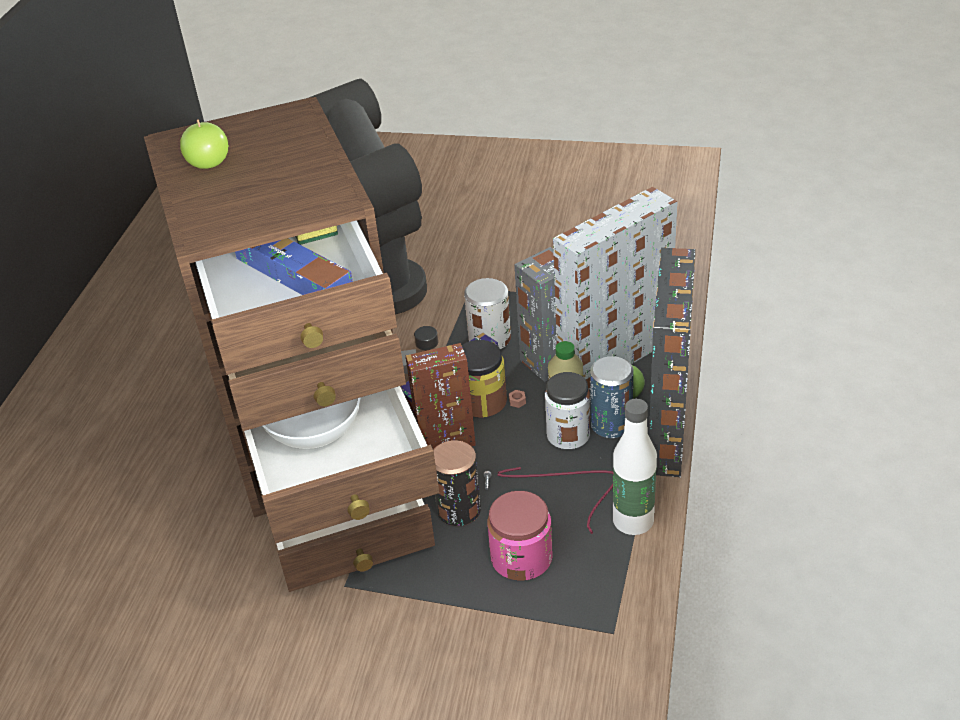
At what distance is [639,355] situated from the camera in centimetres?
199.5

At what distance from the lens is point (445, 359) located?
1.755 metres

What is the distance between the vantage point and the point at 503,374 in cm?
189.0

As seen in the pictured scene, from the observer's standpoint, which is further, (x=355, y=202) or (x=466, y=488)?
(x=466, y=488)

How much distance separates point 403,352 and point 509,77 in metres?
2.590

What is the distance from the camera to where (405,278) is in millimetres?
2137

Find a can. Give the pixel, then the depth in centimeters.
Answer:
[457, 483], 168.8 centimeters

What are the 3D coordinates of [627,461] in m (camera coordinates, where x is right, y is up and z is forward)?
(0.203, -0.140, 1.627)

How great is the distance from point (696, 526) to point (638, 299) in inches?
39.00

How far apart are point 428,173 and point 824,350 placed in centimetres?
128.4

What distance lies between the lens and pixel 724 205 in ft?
12.091

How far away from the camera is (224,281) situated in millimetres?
1580

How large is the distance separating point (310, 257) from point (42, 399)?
74.8cm

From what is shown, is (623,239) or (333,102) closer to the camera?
(623,239)

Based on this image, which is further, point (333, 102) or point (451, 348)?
point (333, 102)

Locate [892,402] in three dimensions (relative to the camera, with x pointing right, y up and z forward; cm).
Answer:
(104.5, -10.8, 299.5)

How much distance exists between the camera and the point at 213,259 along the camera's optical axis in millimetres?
1620

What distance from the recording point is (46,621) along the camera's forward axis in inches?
66.03
